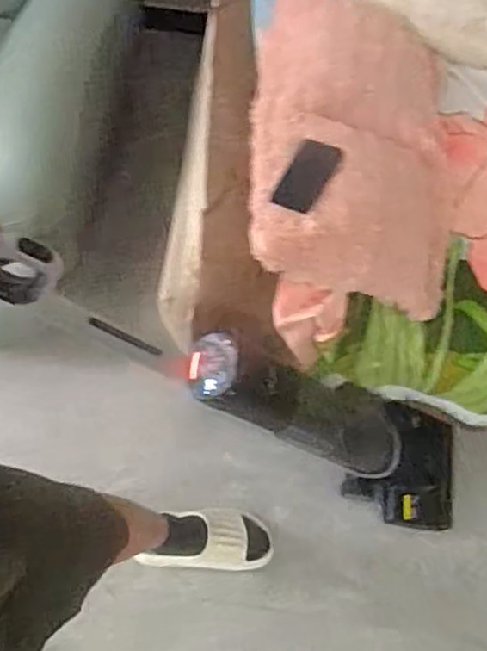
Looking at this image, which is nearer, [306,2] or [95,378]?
[306,2]

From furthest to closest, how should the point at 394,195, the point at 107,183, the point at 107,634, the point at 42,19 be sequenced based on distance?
the point at 107,183 > the point at 42,19 > the point at 107,634 > the point at 394,195

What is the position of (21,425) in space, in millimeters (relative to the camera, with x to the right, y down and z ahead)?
(-544, 245, 1565)

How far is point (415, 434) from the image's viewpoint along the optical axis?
1.524m

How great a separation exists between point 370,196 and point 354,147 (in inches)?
4.79

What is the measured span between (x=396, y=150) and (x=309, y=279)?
0.339 meters

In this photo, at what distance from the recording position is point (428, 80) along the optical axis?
1.442 m

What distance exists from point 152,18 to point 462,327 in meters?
1.337

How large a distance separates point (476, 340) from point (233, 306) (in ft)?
1.591

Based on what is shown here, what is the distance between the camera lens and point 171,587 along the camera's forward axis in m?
1.420

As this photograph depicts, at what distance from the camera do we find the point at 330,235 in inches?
45.80

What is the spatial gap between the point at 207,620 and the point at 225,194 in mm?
907

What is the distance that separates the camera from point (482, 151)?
1.489 metres

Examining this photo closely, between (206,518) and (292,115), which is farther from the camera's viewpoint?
(206,518)

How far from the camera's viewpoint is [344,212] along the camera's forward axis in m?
1.183

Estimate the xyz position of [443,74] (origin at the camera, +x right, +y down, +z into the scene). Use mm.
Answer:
(453, -569, 1487)

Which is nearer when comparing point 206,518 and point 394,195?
point 394,195

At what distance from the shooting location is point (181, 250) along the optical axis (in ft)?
4.173

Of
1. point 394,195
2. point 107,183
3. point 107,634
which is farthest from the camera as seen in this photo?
point 107,183

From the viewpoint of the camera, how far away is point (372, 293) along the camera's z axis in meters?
1.242

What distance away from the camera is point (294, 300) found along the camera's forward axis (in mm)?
1264

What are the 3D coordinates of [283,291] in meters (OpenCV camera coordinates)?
(0.077, -0.066, 1.259)

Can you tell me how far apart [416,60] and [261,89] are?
362 millimetres
